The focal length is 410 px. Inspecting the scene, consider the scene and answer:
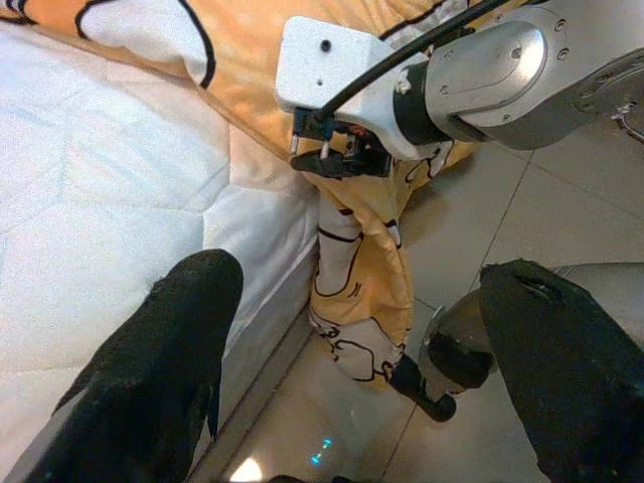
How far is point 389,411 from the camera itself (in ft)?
2.63

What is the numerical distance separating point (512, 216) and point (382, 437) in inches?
24.40

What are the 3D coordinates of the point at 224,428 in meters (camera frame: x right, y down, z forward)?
(-0.128, 0.241, 0.518)

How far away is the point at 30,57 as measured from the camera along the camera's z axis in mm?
317

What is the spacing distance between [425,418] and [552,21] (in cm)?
78.1

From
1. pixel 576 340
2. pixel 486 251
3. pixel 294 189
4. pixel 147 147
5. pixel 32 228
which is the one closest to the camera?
pixel 576 340

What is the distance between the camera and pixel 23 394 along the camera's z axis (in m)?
0.23

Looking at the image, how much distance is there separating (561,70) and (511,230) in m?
0.92

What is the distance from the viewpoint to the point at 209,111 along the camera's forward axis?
1.073ft

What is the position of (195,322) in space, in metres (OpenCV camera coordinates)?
(-0.023, 0.015, 0.073)

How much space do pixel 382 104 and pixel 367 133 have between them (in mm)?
25

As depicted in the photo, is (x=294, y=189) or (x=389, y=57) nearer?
(x=389, y=57)

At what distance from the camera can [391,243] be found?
15.02 inches

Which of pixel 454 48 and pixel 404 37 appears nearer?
pixel 454 48

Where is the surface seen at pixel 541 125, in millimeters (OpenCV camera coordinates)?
(100, -53, 186)

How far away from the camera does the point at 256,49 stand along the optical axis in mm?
305

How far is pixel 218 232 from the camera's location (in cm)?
30.5

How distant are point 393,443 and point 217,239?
65.4 cm

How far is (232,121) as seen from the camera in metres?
0.33

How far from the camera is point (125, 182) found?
28.5 centimetres

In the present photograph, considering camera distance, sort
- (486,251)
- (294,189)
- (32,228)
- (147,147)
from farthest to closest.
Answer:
1. (486,251)
2. (294,189)
3. (147,147)
4. (32,228)

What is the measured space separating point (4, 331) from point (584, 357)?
28.3 cm

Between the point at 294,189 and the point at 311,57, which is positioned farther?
the point at 294,189
